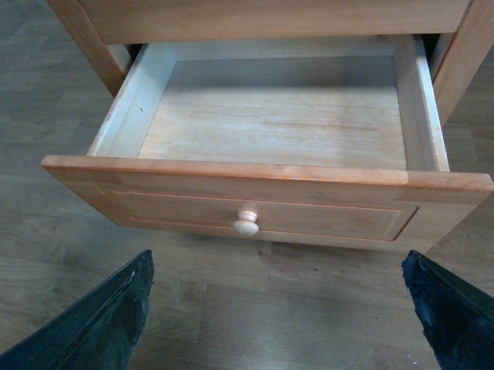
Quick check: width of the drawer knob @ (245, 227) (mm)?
19 mm
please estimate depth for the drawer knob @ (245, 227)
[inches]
11.2 in
